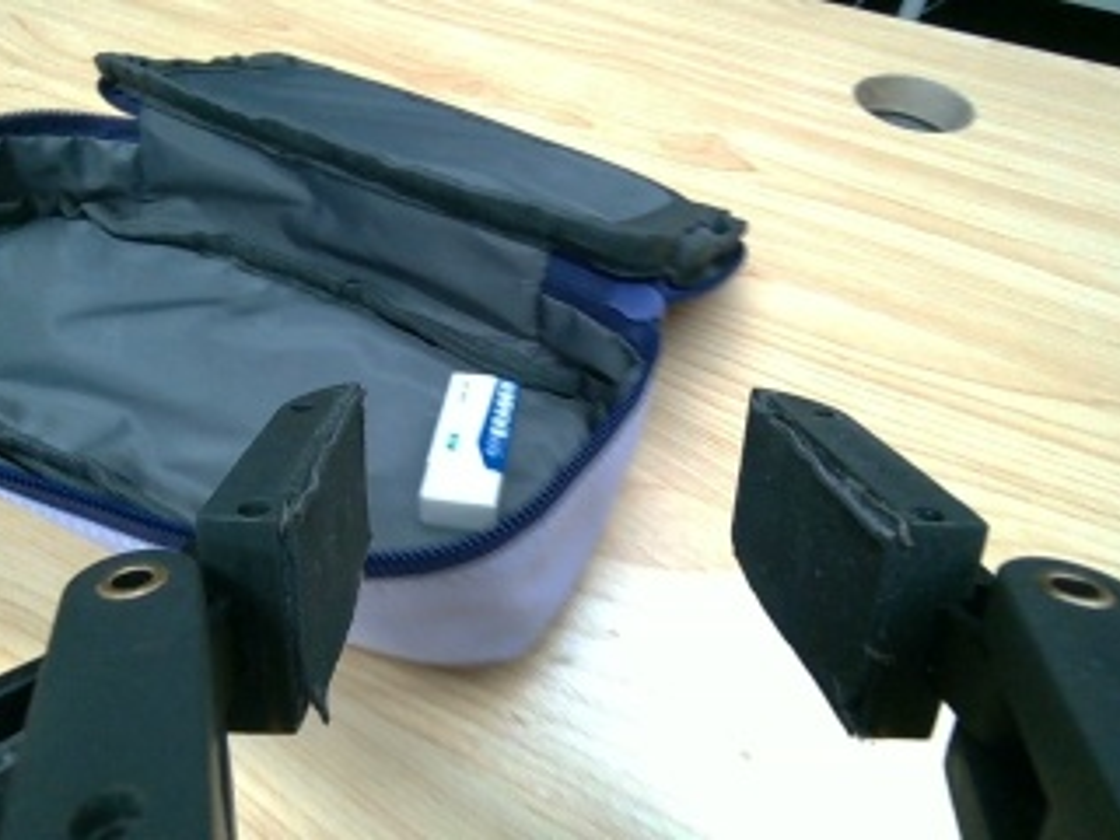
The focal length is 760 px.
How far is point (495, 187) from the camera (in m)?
0.199
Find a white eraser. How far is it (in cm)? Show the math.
Position in the image: (460, 481)
Opposite edges: (432, 445), (505, 459)
Span in the image = sqrt((505 - 432)^2 + (459 - 445)^2) = 74 px
True span: about 1.7 cm
Depth = focal length * true span / span in the image = 760 * 1.7 / 74 = 17.5 cm
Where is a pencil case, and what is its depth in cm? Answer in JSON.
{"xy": [64, 281], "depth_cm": 23.0}
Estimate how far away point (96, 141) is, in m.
0.246
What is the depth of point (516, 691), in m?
0.164
